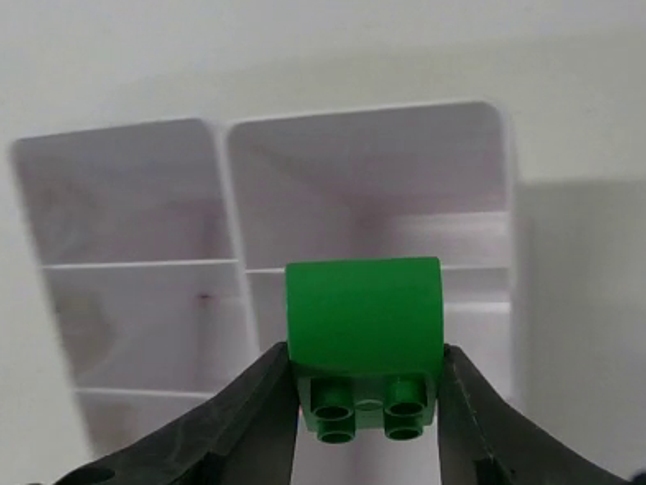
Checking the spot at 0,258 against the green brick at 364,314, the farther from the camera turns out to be the spot at 0,258.
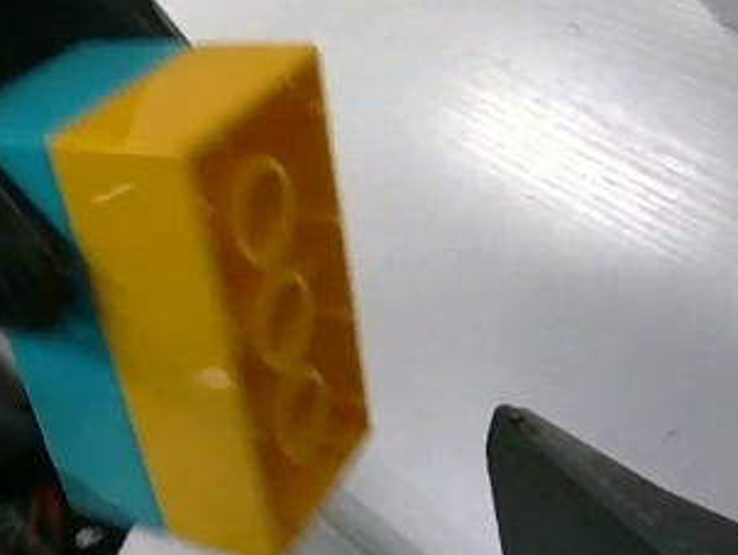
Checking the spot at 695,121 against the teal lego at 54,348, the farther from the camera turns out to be the spot at 695,121.
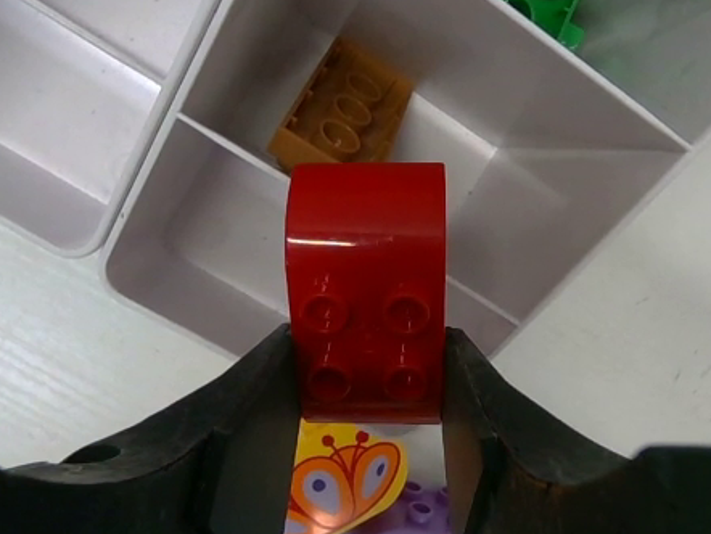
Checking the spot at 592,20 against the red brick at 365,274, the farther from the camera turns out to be the spot at 592,20.
